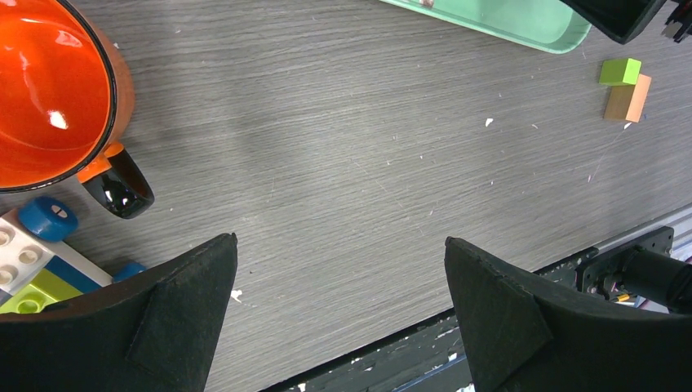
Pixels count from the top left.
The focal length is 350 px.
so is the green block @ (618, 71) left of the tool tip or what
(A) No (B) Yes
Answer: A
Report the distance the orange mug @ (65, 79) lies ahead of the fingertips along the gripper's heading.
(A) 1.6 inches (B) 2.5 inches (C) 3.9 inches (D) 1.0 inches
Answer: C
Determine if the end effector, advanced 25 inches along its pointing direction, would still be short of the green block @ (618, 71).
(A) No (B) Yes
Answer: A
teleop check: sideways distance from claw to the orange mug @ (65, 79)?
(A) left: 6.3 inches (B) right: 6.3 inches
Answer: A
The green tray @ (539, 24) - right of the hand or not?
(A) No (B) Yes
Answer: B
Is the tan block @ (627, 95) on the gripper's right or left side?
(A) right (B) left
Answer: A
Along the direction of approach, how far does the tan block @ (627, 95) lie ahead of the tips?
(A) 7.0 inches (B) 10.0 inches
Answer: B
